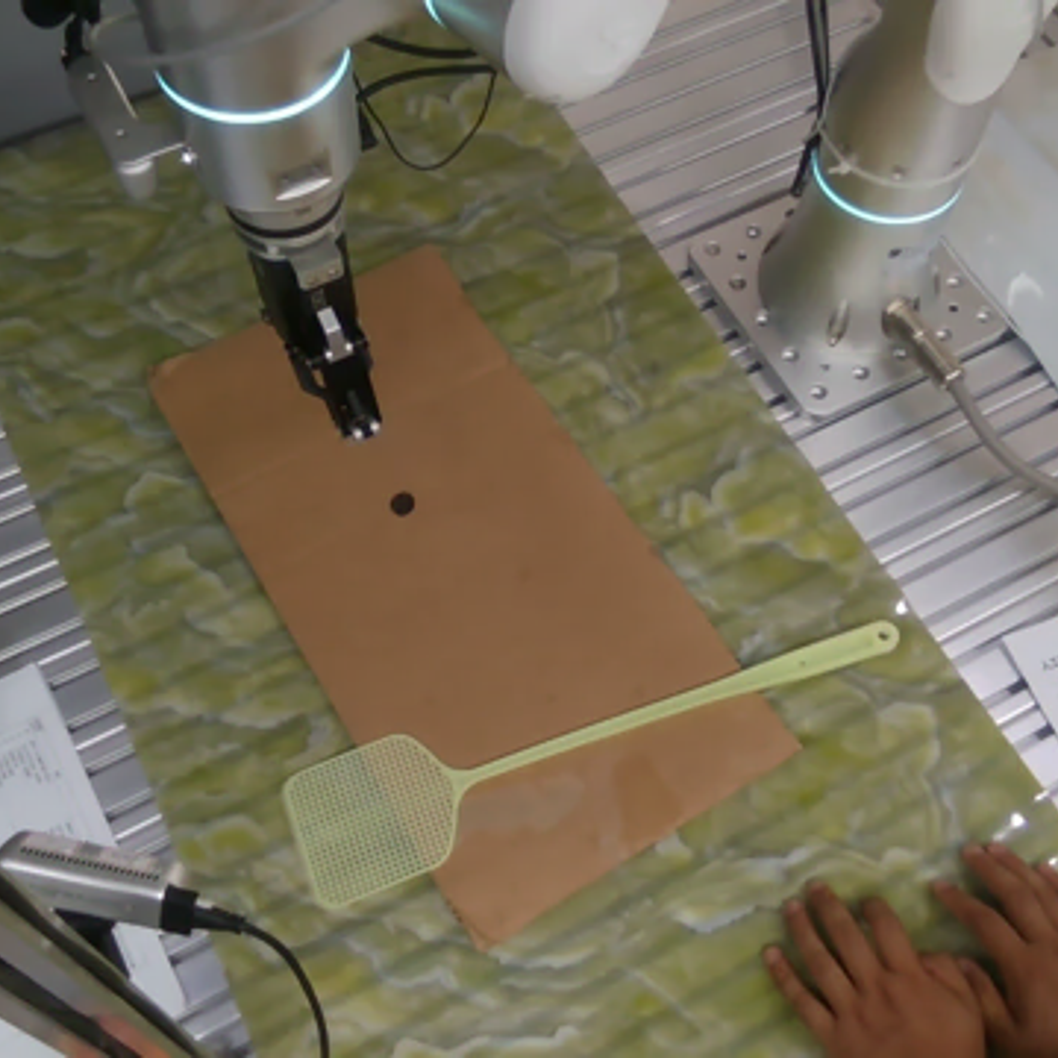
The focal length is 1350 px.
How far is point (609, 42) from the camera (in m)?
0.65
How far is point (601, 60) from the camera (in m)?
0.65
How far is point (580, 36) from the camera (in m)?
0.63
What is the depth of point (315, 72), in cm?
67.9
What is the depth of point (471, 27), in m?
0.65
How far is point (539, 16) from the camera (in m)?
0.61
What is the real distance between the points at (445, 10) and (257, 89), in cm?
10.0
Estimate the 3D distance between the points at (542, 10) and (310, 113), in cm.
15.0
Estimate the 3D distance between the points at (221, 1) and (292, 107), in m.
0.08
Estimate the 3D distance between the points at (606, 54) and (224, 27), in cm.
18.0
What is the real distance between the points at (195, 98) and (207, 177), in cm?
6.4
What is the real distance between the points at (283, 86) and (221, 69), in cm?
3.2
